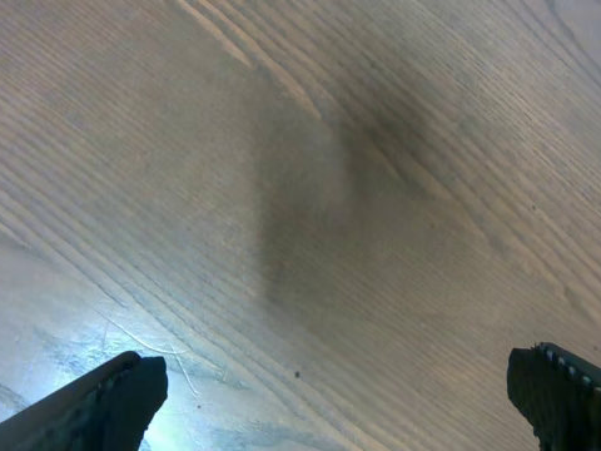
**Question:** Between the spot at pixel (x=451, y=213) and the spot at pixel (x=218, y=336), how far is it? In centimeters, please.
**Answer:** roughly 19 centimeters

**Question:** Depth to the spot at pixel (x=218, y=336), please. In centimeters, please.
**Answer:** roughly 27 centimeters

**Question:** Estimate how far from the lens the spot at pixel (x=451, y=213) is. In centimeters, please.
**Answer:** roughly 31 centimeters

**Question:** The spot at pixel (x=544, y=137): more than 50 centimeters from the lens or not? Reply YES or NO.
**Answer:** NO

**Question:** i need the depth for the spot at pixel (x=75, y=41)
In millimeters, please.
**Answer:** roughly 278 millimeters

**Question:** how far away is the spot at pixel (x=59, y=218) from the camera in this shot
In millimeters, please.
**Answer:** roughly 261 millimeters

